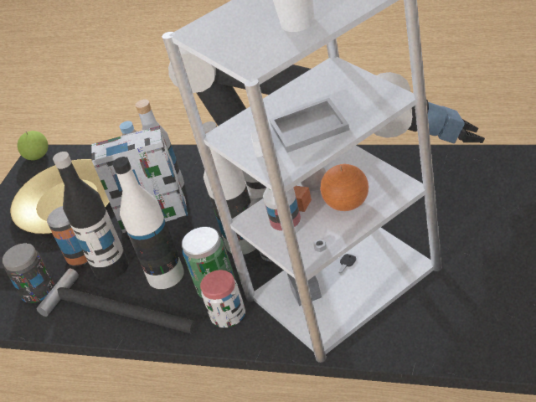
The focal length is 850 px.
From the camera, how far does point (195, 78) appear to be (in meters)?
1.628

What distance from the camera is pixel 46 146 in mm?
2121

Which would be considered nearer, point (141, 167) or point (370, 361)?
point (370, 361)

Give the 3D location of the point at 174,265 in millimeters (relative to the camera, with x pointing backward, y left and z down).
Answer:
(-1687, 186, 129)

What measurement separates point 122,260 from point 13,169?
544 millimetres

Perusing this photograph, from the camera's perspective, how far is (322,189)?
1442mm

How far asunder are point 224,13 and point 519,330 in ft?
2.399

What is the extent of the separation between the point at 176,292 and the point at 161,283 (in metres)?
0.036

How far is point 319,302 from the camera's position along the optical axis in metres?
1.582

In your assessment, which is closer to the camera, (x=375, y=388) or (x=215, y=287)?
(x=215, y=287)

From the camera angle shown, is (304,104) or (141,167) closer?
(304,104)

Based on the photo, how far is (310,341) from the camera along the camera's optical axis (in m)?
1.518

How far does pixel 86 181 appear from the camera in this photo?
202.3 cm

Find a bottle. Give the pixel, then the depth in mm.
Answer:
(147, 229), 1602 mm

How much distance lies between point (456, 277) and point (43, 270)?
819 millimetres

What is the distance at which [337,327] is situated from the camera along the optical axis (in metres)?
1.528

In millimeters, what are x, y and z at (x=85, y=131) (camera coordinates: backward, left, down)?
(-3899, 836, -317)

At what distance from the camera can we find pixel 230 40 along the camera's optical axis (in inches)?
47.71
